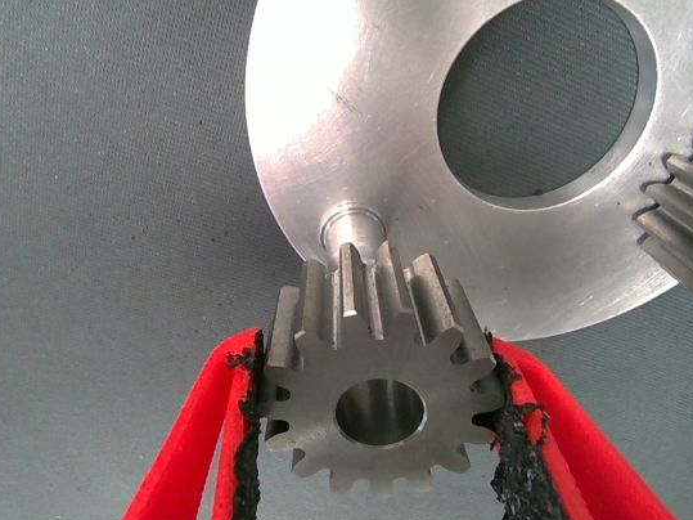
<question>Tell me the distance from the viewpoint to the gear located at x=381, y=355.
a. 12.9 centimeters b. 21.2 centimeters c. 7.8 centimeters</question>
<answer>c.</answer>
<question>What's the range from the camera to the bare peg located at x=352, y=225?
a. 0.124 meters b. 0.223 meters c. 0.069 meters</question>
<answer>a.</answer>
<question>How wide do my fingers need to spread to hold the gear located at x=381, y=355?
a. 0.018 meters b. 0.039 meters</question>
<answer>b.</answer>
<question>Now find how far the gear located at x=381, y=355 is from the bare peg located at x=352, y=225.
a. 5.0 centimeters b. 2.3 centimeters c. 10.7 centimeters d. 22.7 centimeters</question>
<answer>a.</answer>
